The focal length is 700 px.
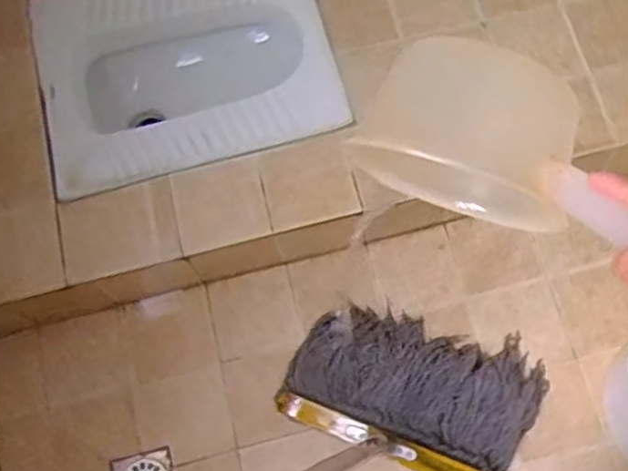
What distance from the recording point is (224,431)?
119.6 cm

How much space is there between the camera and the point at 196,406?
1200 mm

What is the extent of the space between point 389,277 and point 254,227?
25.9 centimetres

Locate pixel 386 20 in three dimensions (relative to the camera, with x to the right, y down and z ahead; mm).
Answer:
(132, -385, 1261)

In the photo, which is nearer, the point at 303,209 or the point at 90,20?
the point at 303,209

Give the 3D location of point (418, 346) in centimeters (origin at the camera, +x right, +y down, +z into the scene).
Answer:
(18.0, 19.1, 117.9)

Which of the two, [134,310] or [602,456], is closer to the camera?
[602,456]

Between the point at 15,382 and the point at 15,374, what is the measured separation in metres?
0.012

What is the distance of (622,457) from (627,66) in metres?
0.668

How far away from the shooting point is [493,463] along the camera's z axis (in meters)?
1.091

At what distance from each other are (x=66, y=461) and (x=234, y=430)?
10.47 inches

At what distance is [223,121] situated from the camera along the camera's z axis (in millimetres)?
1229

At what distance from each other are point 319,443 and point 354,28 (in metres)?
0.733

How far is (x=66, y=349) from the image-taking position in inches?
47.76

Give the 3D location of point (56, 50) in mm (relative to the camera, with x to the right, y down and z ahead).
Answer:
(-431, -312, 1245)

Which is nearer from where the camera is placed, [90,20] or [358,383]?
[358,383]

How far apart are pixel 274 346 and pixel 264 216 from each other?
0.229 m

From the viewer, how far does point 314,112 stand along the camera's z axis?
47.05 inches

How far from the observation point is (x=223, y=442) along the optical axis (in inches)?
47.06

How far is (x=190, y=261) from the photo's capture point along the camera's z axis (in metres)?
1.189

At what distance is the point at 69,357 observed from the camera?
1.212 m
